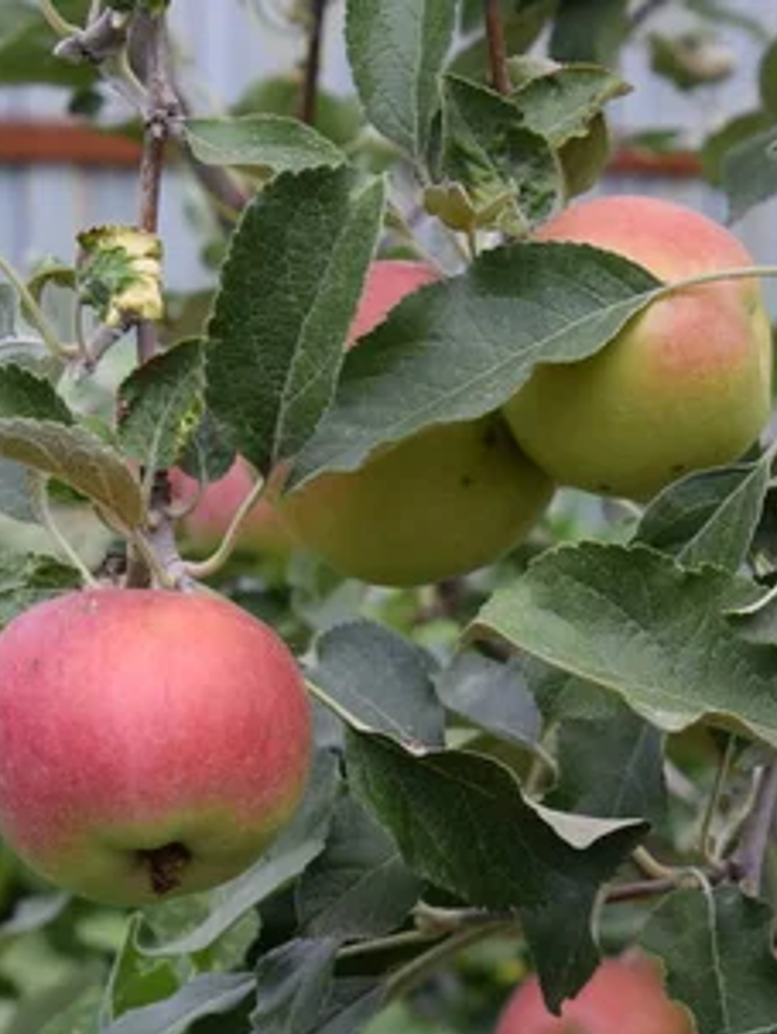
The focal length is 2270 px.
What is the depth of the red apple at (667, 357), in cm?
65.3
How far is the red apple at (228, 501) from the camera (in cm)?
100.4
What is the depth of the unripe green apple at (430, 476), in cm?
67.3
